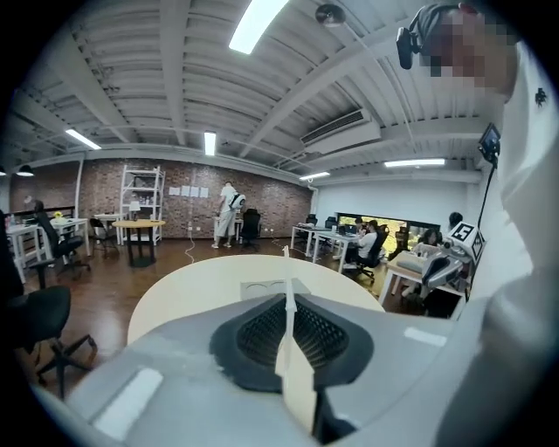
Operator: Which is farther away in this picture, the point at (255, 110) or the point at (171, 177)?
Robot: point at (171, 177)
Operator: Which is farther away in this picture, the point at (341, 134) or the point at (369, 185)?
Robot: point at (369, 185)
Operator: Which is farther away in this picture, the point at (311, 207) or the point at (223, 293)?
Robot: point at (311, 207)
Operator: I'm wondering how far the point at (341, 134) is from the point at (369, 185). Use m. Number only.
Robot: 2.34
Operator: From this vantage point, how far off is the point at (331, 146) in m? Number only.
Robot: 2.30
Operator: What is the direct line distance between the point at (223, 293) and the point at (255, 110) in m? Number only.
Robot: 2.80
